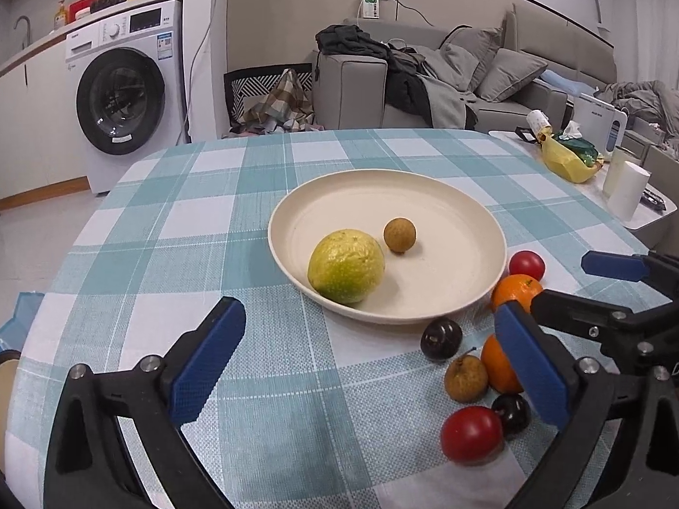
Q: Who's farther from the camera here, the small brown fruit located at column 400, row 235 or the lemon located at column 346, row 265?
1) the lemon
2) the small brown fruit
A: 2)
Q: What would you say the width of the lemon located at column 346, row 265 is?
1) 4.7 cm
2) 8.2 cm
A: 1)
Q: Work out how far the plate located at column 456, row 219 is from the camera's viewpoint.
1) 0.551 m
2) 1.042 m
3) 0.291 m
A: 3)
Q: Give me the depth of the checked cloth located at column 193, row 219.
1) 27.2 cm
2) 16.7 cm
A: 1)
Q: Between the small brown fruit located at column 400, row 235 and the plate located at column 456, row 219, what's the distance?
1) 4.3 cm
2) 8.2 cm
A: 2)
